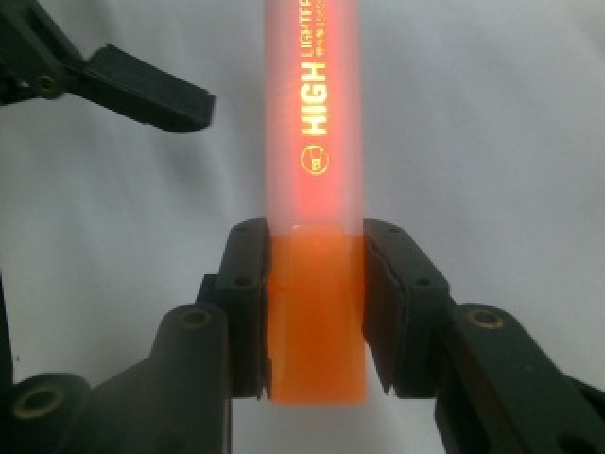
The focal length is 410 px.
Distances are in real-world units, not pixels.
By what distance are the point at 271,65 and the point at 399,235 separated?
0.149 feet

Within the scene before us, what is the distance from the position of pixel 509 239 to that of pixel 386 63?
0.301 feet

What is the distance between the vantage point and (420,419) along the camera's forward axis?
0.476 feet

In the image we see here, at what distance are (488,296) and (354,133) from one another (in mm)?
103

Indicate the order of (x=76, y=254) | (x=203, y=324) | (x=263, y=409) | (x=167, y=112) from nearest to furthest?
1. (x=203, y=324)
2. (x=167, y=112)
3. (x=263, y=409)
4. (x=76, y=254)

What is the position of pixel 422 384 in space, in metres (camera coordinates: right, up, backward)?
(0.022, -0.029, -0.076)

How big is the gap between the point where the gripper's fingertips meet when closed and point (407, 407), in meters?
0.075

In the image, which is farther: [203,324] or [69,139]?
[69,139]

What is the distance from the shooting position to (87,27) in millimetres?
201

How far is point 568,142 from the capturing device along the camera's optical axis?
17.0 centimetres

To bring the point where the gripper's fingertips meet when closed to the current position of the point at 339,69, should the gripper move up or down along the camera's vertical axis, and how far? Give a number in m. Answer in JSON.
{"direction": "up", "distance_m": 0.038}

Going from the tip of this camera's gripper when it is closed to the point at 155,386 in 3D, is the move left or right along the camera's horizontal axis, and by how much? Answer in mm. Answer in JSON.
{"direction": "left", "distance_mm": 21}

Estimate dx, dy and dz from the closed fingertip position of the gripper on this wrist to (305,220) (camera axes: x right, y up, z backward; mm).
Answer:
(-1, 8, 33)

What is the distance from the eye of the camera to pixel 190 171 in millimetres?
178

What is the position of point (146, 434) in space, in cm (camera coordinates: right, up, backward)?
(-1.8, -2.4, -4.6)

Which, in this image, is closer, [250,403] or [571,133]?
[250,403]

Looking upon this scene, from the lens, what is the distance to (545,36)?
0.185 m

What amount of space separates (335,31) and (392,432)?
0.129m

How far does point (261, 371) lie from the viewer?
0.250 feet

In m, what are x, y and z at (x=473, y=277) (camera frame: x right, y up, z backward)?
(0.064, -0.019, -0.158)

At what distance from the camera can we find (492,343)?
0.213 feet

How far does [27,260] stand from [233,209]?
0.306 ft

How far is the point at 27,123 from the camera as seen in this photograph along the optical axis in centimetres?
19.1

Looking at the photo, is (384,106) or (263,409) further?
(384,106)

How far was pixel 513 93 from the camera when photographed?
17.8 centimetres

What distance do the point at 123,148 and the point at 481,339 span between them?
0.557 feet

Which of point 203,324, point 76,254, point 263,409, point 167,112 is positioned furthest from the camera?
point 76,254
